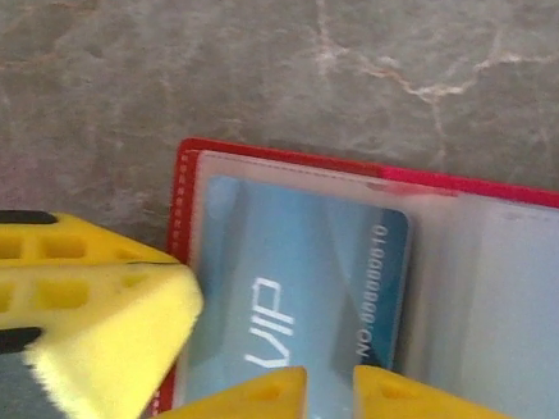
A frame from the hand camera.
Give the depth of point [375, 279] relative to the camera. I need it in m. Leave out the unit.
0.100
Camera distance of point [9, 26] in m? Leave out the unit.
0.184
Estimate depth: point [168, 215]. I need it in m. Leave out the unit.
0.143
